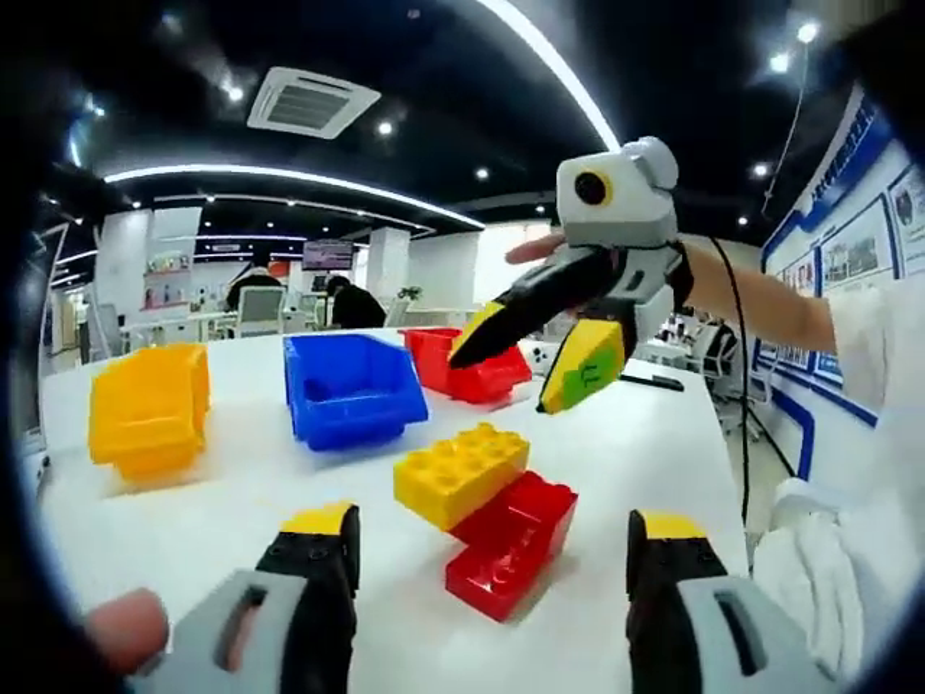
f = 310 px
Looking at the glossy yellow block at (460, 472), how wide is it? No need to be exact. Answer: 3 centimeters
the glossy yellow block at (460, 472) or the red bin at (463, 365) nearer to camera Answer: the glossy yellow block
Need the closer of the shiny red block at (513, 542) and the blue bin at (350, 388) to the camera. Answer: the shiny red block
